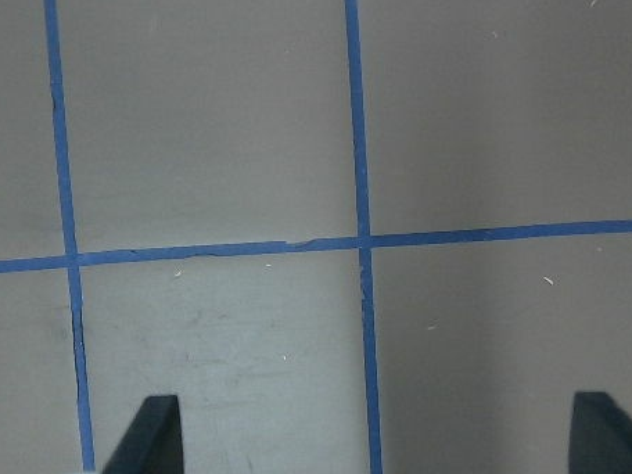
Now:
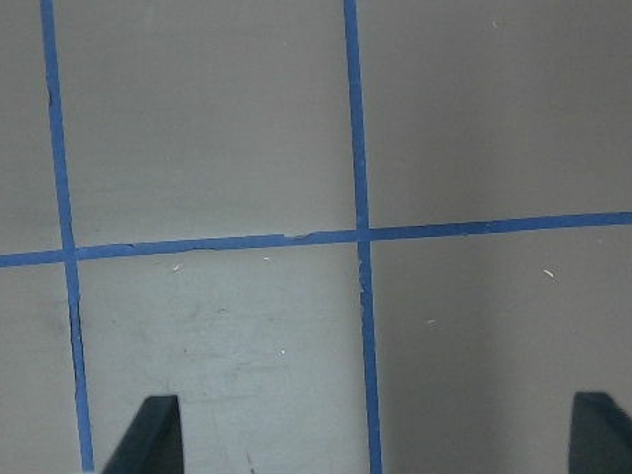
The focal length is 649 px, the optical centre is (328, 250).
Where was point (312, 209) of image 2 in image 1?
[314, 216]
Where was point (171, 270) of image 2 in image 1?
[173, 276]
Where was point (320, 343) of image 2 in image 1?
[321, 349]
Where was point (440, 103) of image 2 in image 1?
[440, 111]
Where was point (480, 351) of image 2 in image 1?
[480, 357]
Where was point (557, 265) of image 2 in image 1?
[557, 272]
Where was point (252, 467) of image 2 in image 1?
[253, 473]
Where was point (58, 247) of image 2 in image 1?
[61, 253]
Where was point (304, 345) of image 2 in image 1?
[305, 351]
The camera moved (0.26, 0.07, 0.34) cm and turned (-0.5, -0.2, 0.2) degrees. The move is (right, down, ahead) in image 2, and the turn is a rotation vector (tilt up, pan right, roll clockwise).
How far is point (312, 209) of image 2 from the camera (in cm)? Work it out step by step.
Match in image 1: (314, 216)
Lens distortion: small
With the camera's turn undone = (314, 216) rotated by (0.5, 0.2, -0.2) degrees = (316, 210)
Disparity in x = 316 - 312 = 4 px, too small to triangulate
Depth by eye ≈ 52.4 cm
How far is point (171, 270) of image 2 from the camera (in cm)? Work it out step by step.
Match in image 1: (173, 276)
Lens distortion: small
With the camera's turn undone = (173, 276) rotated by (0.5, 0.2, -0.2) degrees = (176, 271)
Disparity in x = 176 - 171 = 5 px, too small to triangulate
Depth by eye ≈ 53.0 cm
